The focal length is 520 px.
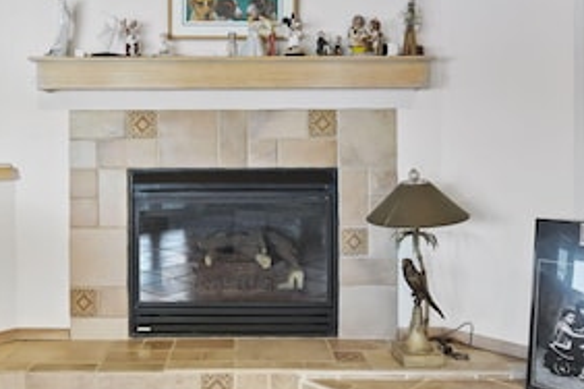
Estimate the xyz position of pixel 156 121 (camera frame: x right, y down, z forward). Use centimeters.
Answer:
(-69, -37, 254)

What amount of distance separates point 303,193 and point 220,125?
0.54 meters

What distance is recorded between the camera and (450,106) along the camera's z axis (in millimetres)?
2586

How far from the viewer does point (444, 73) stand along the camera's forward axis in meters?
2.58

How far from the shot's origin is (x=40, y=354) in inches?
93.0

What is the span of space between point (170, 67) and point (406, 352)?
1646 millimetres

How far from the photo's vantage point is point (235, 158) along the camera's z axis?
8.50 ft

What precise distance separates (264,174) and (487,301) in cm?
119

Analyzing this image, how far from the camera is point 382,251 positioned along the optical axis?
2.68 meters

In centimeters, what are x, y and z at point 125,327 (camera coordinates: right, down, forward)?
(-84, 65, 261)

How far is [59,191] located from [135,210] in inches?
15.6

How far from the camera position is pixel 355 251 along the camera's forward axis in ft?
8.74

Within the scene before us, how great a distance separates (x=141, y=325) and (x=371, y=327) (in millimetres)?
1128

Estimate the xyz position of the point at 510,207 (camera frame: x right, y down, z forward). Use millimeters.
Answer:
(968, 44, 2495)

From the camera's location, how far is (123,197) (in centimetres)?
257

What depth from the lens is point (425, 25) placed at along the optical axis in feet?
8.47

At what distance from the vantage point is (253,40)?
8.04ft

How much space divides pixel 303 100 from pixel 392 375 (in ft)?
4.23
